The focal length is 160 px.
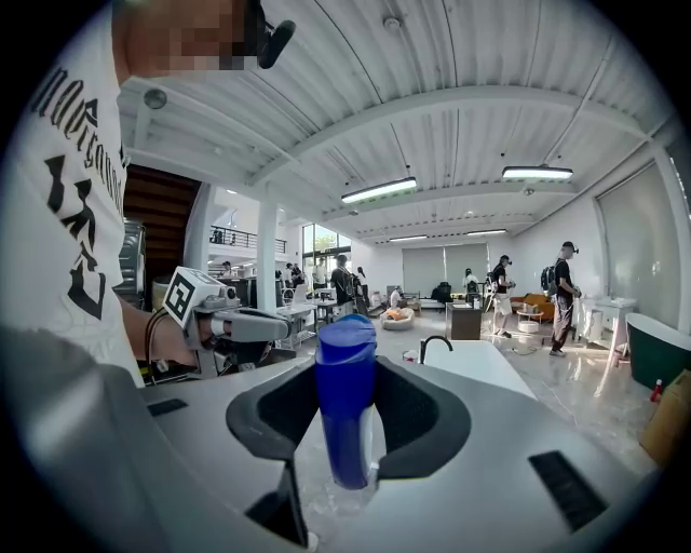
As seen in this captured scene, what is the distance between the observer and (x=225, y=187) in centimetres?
190.8

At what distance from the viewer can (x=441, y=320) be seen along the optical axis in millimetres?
4424

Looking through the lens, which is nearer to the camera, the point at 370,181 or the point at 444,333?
the point at 370,181

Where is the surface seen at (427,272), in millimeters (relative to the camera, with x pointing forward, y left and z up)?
(5544, -2818, 144)

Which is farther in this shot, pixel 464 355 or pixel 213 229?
pixel 213 229

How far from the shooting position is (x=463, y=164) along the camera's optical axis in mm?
1875

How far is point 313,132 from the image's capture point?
149.1 centimetres

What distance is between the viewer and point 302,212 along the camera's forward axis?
315.7cm

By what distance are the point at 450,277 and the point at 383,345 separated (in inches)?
156.33

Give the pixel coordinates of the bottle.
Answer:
(346, 412)

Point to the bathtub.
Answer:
(661, 354)

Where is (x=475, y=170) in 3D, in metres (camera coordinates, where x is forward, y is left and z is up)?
(1.922, -2.014, 1.697)

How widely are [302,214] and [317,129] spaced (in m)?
1.854

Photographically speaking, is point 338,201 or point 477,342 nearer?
point 477,342

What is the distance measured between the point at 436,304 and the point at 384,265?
250.9 cm

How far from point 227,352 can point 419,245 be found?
240.10 inches

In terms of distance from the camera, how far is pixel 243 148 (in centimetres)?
153.0

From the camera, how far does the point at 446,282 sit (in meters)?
5.341

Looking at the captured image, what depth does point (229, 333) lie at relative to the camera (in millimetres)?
184
